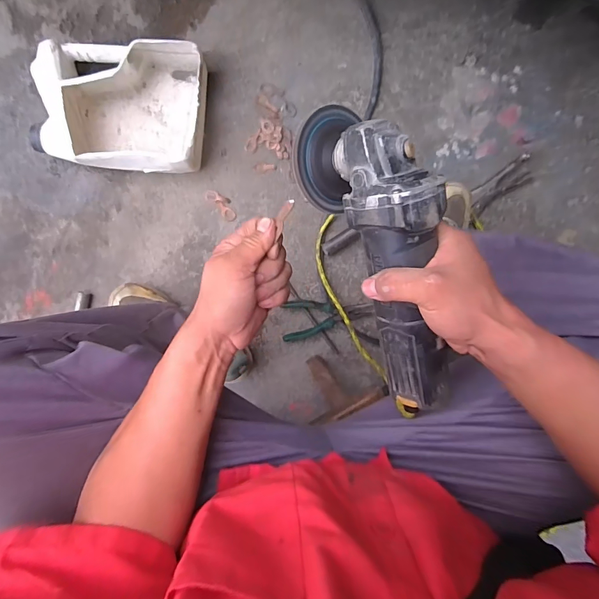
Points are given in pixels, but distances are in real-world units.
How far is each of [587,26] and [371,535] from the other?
0.952 meters

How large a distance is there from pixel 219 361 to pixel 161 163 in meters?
0.432

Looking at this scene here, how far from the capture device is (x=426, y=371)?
0.345 m

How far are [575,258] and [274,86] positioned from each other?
21.92 inches

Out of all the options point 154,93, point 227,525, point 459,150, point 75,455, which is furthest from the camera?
point 459,150

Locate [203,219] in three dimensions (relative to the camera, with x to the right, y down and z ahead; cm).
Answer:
(-18.8, -15.5, 71.1)

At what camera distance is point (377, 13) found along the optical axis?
2.229ft

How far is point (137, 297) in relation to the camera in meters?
0.659

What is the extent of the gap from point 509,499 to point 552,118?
0.723 meters

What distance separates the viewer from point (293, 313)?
77.0cm

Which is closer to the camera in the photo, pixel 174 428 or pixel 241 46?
pixel 174 428

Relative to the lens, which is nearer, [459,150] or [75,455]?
[75,455]

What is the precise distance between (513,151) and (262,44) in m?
0.526

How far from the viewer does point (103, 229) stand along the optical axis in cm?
70.4

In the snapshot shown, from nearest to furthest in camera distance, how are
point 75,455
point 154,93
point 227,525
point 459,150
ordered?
point 227,525
point 75,455
point 154,93
point 459,150

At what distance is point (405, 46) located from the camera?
2.281 feet

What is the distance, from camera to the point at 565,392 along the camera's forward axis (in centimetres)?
28.9

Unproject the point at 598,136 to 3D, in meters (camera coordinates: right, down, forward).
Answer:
(0.587, -0.325, 0.774)

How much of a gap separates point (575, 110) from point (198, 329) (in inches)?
33.81

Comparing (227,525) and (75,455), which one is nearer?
(227,525)

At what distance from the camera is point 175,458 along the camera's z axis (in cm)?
31.8

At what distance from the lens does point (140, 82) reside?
659 millimetres

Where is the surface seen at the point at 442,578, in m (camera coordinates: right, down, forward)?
(0.085, 0.169, 0.249)
